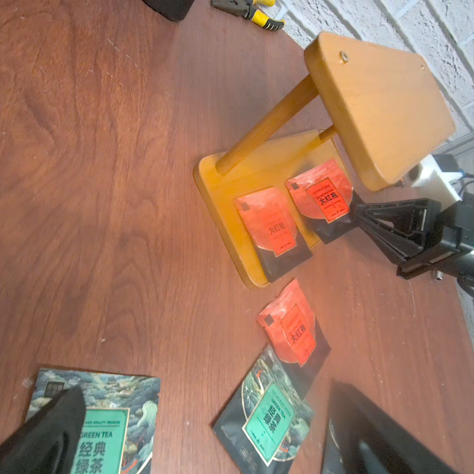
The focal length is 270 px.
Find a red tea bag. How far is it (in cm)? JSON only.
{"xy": [279, 243], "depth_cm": 29.0}
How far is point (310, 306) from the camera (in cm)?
31.3
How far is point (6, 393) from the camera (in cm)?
15.1
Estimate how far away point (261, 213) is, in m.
0.289
